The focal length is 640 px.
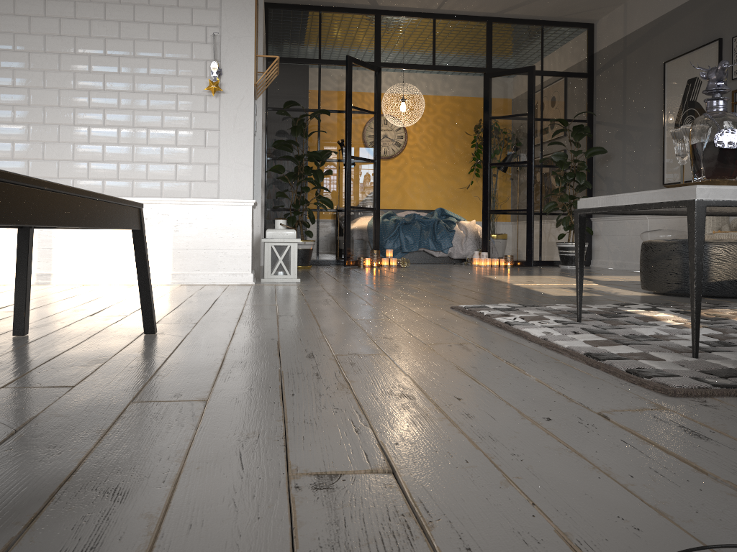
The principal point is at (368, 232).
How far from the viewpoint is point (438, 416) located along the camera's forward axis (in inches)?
49.3

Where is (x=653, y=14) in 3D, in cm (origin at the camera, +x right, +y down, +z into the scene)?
(296, -227, 662)

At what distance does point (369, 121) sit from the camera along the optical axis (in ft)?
23.9

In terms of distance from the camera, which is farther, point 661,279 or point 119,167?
point 119,167

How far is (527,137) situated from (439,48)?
58.8 inches

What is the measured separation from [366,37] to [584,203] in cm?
549

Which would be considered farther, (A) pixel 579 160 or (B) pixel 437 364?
(A) pixel 579 160

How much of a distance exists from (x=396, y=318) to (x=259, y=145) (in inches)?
107

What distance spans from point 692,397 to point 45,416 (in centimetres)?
136

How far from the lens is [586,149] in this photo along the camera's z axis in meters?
7.84

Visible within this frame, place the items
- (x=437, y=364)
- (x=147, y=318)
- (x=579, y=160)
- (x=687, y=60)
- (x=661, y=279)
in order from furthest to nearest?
(x=579, y=160)
(x=687, y=60)
(x=661, y=279)
(x=147, y=318)
(x=437, y=364)

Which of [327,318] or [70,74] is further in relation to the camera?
[70,74]

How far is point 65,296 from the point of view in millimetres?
3498

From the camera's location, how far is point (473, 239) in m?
8.01

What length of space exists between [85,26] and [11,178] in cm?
371

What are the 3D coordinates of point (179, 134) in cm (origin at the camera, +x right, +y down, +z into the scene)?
(-130, -68, 439)

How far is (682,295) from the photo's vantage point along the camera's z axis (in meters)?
3.88

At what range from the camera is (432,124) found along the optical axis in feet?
33.7

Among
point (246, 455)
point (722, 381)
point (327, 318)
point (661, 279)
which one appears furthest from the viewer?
point (661, 279)

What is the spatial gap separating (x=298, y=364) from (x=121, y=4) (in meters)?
3.54

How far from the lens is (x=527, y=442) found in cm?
110

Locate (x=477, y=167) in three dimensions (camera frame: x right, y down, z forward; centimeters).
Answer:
(178, -107, 1039)

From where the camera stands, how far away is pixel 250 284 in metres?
4.44
